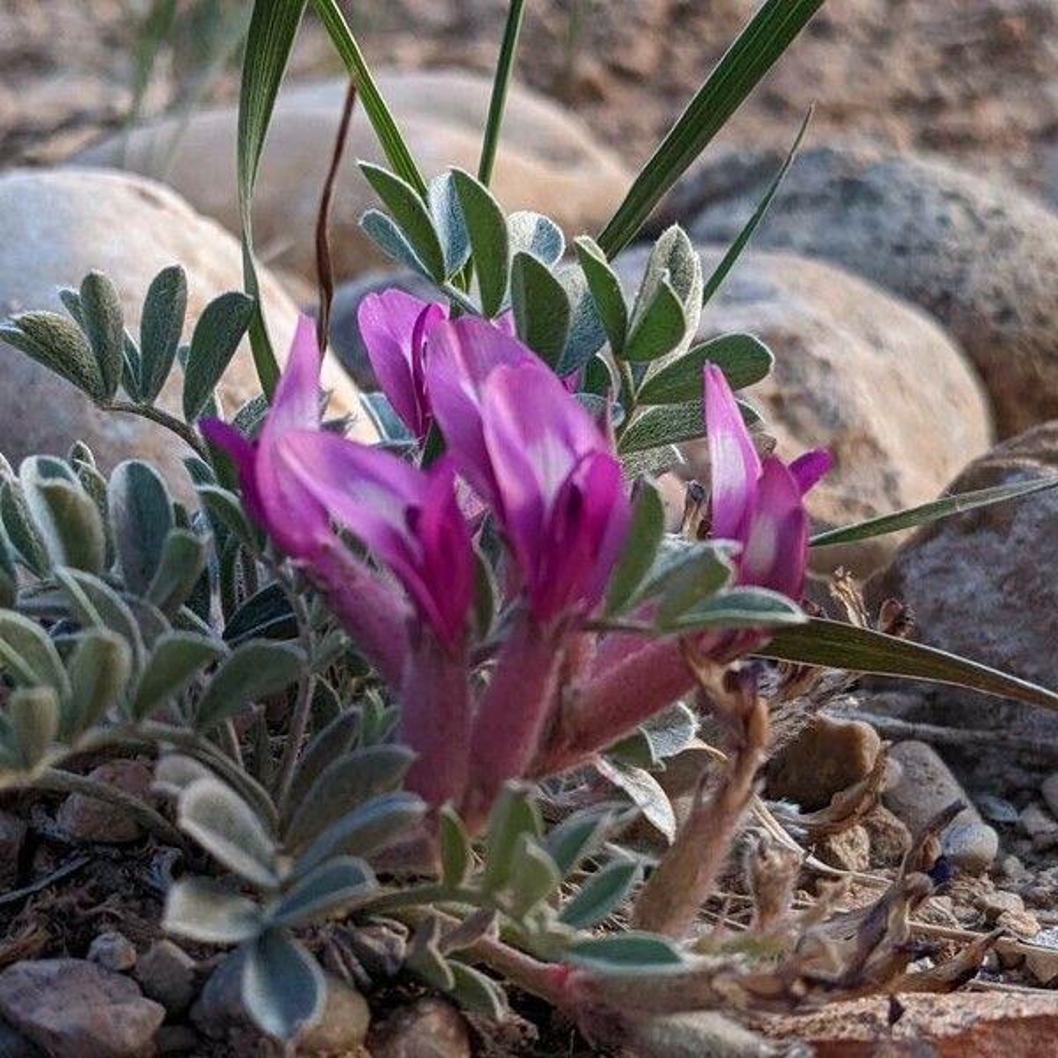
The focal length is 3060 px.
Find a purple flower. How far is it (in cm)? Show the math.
Location: (529, 464)
Opposite edges: (459, 320), (600, 598)
Size in the image = sqrt((600 - 459)^2 + (598 - 320)^2) = 312 px
True size ≈ 2.4 cm
Depth = focal length * true size / size in the image = 3060 * 2.4 / 312 = 23.5 cm
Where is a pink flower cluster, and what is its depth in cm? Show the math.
Location: (536, 529)
Opposite edges: (277, 397), (685, 672)
Size in the image = sqrt((685 - 277)^2 + (672 - 397)^2) = 492 px
True size ≈ 3.9 cm
Depth = focal length * true size / size in the image = 3060 * 3.9 / 492 = 24.3 cm
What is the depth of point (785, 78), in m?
0.932
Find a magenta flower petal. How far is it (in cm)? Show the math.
Location: (729, 459)
Opposite edges: (718, 367), (737, 538)
Size in the image = sqrt((737 - 718)^2 + (538 - 367)^2) = 172 px
True size ≈ 1.4 cm
Depth = focal length * true size / size in the image = 3060 * 1.4 / 172 = 24.9 cm
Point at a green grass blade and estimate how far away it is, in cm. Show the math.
Location: (753, 219)
Opposite edges: (702, 304), (810, 110)
Size in the image = sqrt((810 - 702)^2 + (304 - 110)^2) = 222 px
True size ≈ 2.2 cm
Depth = focal length * true size / size in the image = 3060 * 2.2 / 222 = 30.3 cm
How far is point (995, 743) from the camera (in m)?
0.348
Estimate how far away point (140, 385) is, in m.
0.286
